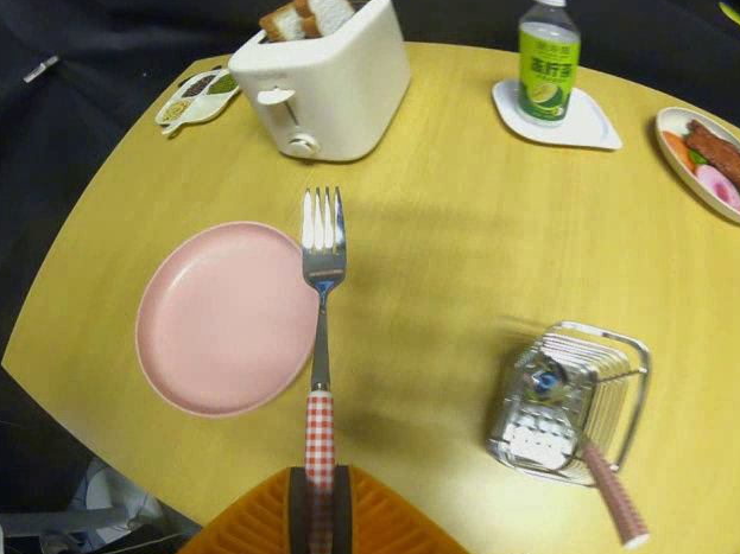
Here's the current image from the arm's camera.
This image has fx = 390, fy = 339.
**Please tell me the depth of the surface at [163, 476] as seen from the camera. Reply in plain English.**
The surface at [163, 476] appears at a camera distance of 11.8 inches.

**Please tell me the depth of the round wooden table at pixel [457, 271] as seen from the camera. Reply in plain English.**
The round wooden table at pixel [457, 271] appears at a camera distance of 13.5 inches.

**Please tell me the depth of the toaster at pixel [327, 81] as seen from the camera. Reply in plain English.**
The toaster at pixel [327, 81] appears at a camera distance of 12.0 inches.

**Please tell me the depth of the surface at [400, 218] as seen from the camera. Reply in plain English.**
The surface at [400, 218] appears at a camera distance of 14.9 inches.

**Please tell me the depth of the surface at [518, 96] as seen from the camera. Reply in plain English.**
The surface at [518, 96] appears at a camera distance of 15.5 inches.

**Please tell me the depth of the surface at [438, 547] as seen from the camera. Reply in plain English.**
The surface at [438, 547] appears at a camera distance of 3.0 inches.

